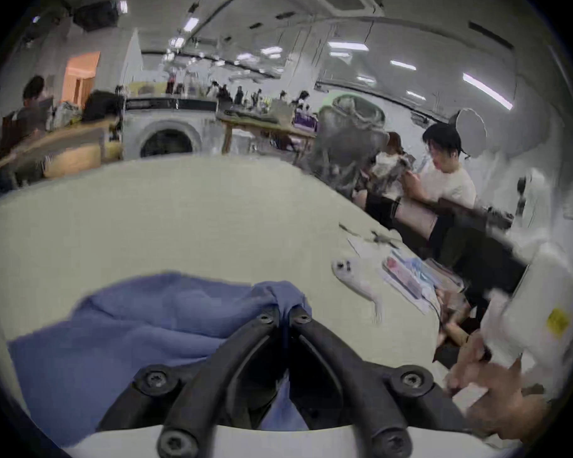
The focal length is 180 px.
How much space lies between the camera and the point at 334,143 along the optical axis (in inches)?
43.20

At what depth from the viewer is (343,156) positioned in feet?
3.766

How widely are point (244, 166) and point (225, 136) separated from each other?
554 millimetres

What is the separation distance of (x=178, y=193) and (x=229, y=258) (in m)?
0.279

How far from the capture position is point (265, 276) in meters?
0.324

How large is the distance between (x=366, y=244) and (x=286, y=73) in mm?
6754

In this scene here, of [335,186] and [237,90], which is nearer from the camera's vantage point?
[335,186]

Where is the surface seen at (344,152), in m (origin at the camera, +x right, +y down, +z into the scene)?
(0.404, -0.526, 1.125)

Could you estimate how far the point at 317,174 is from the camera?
1287mm

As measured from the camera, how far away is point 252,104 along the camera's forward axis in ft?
17.138

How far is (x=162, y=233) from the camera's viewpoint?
12.32 inches

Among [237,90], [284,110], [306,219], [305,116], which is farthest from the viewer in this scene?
[237,90]

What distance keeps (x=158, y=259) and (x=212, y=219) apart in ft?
0.546

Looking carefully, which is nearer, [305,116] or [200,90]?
[200,90]

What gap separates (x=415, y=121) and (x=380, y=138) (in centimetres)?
757.4

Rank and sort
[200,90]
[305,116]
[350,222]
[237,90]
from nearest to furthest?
1. [350,222]
2. [200,90]
3. [305,116]
4. [237,90]

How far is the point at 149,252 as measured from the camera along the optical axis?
266mm

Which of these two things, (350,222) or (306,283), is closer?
(306,283)

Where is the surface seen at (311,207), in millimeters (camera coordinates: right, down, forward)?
(89, -78, 630)

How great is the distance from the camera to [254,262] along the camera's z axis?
1.124 feet

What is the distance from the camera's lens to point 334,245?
479 millimetres

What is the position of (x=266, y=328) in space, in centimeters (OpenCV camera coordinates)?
(-1.0, 5.1, 8.3)

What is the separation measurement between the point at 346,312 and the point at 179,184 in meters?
0.572
